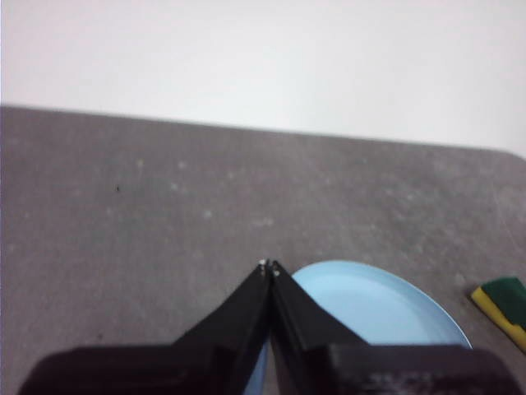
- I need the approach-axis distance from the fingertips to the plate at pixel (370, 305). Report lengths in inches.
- Around 9.2 in.
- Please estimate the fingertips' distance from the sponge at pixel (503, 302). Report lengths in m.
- Around 0.425 m.
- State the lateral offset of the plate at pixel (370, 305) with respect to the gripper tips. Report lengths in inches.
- Right 4.4 in.
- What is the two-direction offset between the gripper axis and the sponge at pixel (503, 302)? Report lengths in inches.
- Right 10.9 in and down 7.8 in.
